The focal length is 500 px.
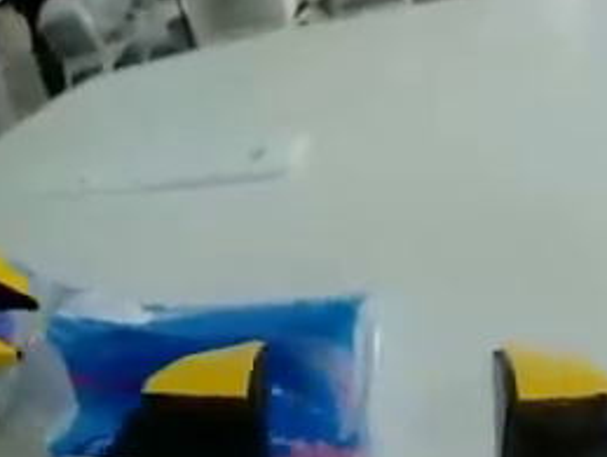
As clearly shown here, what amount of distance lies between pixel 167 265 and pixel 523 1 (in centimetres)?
66.1

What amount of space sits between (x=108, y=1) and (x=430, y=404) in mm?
3507

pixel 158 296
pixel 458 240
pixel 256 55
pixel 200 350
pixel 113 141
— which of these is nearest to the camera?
pixel 200 350

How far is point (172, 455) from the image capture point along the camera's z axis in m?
0.08

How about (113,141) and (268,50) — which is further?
(268,50)

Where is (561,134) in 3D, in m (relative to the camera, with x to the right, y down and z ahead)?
(0.169, -0.058, 0.293)

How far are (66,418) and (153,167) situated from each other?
288 millimetres

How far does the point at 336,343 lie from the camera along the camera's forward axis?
0.16 meters

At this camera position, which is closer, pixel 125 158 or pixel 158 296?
pixel 158 296

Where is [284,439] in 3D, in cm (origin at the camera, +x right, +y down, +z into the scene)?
(-0.8, 7.0, 15.5)

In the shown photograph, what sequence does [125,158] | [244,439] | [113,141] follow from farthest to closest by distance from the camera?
[113,141]
[125,158]
[244,439]

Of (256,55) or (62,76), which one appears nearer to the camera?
(256,55)

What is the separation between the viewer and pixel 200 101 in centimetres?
61.0

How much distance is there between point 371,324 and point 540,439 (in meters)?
0.14

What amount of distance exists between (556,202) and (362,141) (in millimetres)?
172

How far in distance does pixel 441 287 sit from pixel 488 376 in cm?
5.6

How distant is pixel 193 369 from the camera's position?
10.7 cm

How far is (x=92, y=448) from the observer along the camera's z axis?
0.18 metres

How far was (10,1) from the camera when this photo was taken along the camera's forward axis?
9.735 feet

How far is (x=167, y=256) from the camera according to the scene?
0.31 m

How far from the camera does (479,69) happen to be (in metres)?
0.44

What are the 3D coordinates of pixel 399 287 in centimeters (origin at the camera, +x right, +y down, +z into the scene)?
(4.4, 2.8, 22.7)

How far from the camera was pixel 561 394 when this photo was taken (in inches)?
3.40
